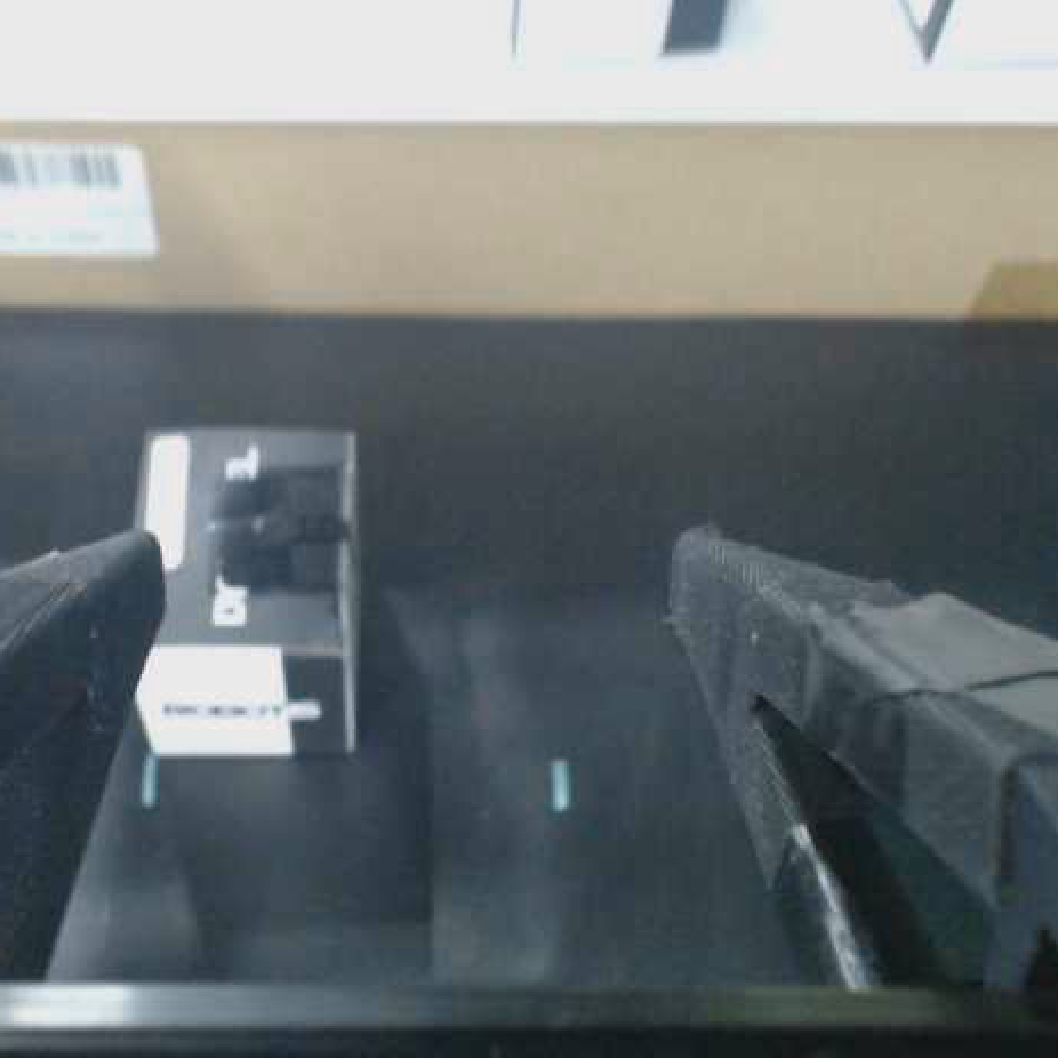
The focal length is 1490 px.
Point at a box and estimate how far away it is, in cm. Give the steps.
Position in the image: (250, 508)
Opposite edges: (247, 430), (247, 755)
Size in the image = 755 - 430 = 325 px
Real size: about 7.7 cm
Depth = focal length * real size / size in the image = 1490 * 7.7 / 325 = 35.3 cm
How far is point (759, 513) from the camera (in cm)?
40.2
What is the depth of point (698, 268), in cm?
42.1
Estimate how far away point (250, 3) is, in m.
0.357
